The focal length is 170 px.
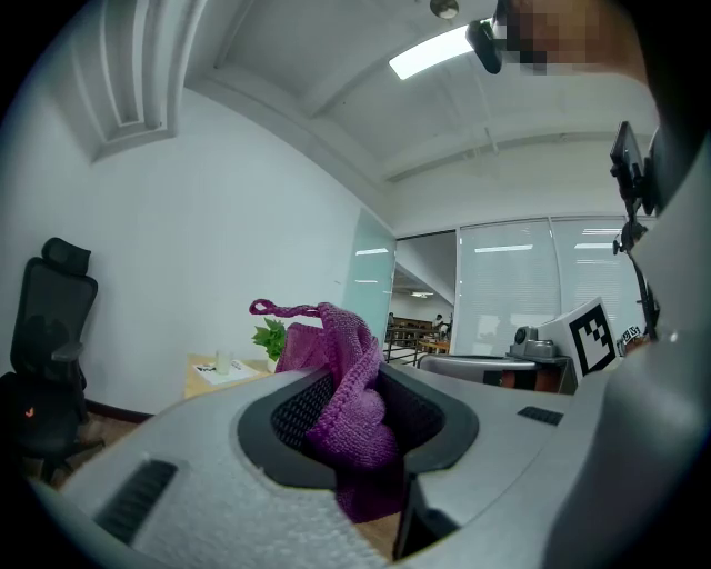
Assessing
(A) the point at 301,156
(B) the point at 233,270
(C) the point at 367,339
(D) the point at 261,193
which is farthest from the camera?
(A) the point at 301,156

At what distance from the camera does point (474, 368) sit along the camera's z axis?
11.3cm

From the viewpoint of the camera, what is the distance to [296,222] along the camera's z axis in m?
1.400

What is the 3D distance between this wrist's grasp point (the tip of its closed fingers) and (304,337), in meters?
0.047

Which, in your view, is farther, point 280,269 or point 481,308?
point 481,308

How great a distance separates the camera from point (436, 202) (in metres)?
2.160

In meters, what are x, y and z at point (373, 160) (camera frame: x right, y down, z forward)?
(0.309, -2.028, 2.442)

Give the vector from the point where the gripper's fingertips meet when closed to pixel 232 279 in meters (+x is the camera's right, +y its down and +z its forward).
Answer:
(-0.876, -0.067, 0.922)

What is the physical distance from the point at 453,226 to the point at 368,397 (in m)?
2.356

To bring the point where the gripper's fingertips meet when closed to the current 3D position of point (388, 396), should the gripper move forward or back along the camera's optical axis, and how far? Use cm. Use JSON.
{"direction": "back", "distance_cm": 2.6}

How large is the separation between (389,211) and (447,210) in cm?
97.1

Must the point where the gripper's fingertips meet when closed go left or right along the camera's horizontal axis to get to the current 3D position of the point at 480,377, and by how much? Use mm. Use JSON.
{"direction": "right", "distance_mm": 95}

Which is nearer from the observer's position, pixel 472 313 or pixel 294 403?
pixel 294 403

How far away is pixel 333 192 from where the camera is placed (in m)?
1.714

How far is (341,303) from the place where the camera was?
1746mm

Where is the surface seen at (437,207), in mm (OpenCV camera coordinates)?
(1164, -1058, 2134)

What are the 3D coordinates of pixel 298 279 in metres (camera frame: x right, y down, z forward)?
(-0.497, -0.016, 1.411)

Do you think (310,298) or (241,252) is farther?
(310,298)

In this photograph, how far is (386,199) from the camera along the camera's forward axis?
8.973ft

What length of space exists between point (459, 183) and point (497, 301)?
169.2 cm

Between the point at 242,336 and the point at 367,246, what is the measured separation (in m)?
1.618

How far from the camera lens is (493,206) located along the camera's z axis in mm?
1609

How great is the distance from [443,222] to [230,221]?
2.347 meters

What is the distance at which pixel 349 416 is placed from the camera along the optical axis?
0.221ft

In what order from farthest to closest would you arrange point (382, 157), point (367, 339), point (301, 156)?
1. point (382, 157)
2. point (301, 156)
3. point (367, 339)

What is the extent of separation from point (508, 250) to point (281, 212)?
7.613 ft

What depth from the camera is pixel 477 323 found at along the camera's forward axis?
4.964ft
